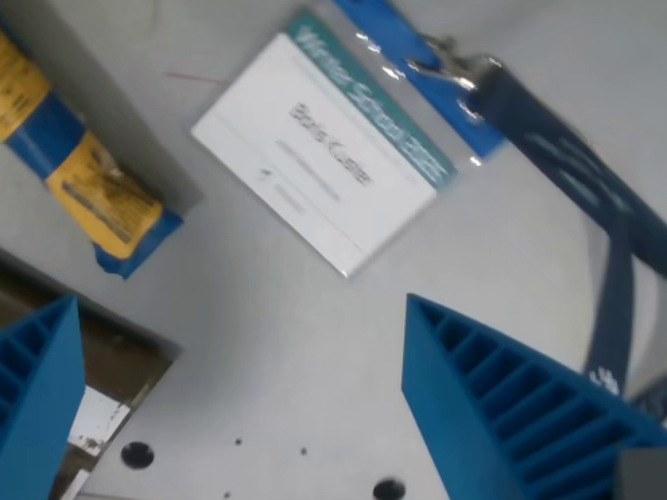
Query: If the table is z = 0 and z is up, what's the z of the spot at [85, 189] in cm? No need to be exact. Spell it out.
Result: Three centimetres.
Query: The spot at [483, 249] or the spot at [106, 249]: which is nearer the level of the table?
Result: The spot at [483, 249].
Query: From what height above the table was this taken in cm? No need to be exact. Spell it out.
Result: Thirty-six centimetres.
